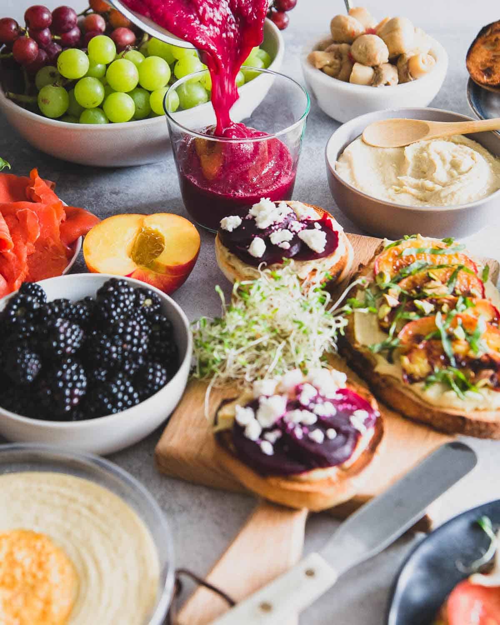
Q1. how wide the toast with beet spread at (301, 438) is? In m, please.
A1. 0.086 m.

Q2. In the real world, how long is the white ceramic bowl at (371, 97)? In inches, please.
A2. 3.9 in.

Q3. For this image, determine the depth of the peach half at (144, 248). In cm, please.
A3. 62.4 cm.

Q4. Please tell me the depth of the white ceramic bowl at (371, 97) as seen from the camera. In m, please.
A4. 0.731 m.

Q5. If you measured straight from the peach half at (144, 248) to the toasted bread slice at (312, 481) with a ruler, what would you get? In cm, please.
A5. 20.3 cm.

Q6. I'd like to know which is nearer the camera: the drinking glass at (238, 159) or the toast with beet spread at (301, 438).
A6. The toast with beet spread.

